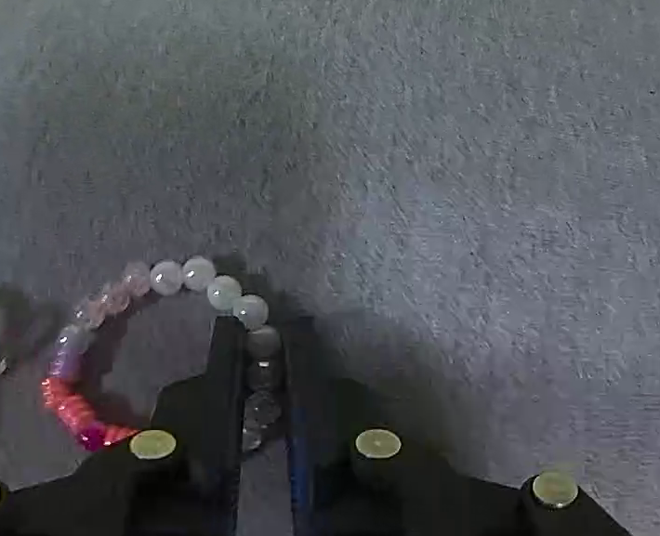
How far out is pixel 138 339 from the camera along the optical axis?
12.3 cm

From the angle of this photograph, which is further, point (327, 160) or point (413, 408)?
point (327, 160)

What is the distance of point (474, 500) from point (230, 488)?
36 mm

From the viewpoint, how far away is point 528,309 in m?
0.131

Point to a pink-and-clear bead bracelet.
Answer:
(153, 320)

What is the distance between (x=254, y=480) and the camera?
0.113 m

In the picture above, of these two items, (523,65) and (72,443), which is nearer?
(72,443)

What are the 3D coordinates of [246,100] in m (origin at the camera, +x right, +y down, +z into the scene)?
(-0.022, -0.046, 0.150)

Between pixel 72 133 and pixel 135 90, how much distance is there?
2.2 centimetres

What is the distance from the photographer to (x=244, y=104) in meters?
0.150

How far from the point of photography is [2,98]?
0.149 meters

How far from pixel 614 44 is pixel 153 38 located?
15.2 centimetres

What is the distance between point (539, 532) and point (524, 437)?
2.10 inches

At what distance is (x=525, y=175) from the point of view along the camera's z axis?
14.4 centimetres

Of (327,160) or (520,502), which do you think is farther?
(327,160)

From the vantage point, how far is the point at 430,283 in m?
0.132

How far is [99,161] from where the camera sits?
0.142 meters

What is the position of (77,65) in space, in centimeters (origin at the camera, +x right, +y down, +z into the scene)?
(-7.7, -6.1, 15.4)
